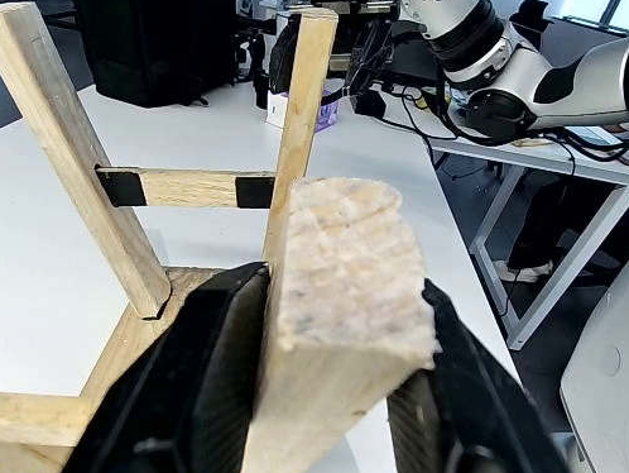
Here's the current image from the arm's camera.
The straight-line distance between point (368, 334) and the crossbar at (186, 186) is 0.184 meters.
The straight-line distance between point (323, 0) and point (473, 19) is 0.151 meters.
The straight-line distance between point (52, 251) and point (384, 232) is 0.427 meters.
The straight-line distance between point (186, 264) and point (413, 383) is 0.385 meters.
